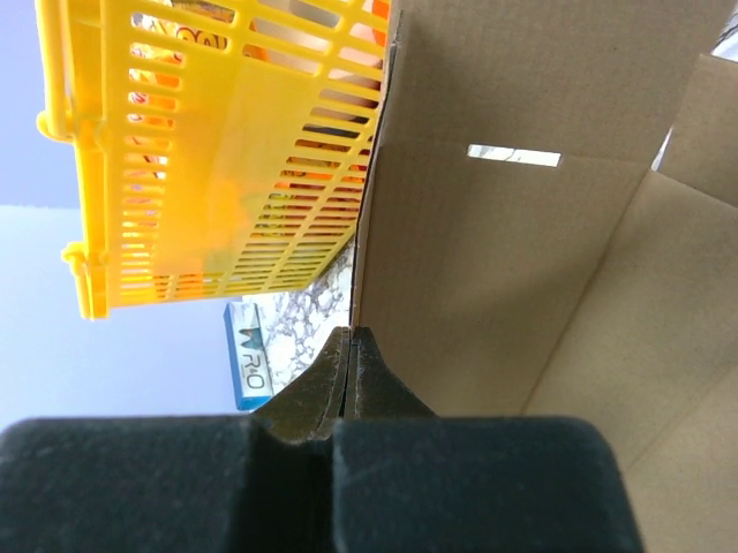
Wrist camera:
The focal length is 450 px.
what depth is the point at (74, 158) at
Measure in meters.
0.703

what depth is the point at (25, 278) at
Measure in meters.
0.754

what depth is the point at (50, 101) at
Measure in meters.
0.209

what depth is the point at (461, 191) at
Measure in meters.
0.160

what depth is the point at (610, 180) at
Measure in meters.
0.176

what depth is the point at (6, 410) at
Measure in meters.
0.673

